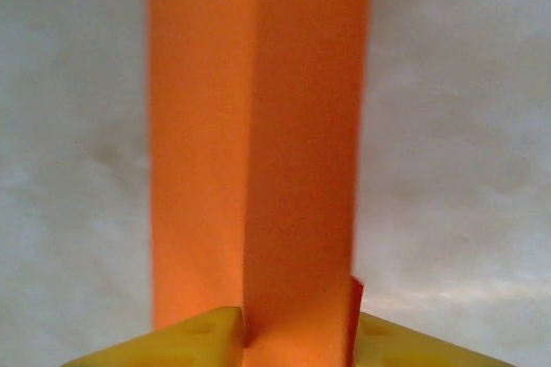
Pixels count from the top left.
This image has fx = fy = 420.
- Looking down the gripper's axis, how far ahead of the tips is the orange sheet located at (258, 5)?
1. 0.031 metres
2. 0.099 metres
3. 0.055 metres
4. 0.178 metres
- 3
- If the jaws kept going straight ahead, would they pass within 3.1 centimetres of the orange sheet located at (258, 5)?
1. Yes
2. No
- 2
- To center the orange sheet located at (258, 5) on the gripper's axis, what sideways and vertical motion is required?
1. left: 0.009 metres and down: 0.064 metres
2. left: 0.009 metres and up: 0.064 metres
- 2
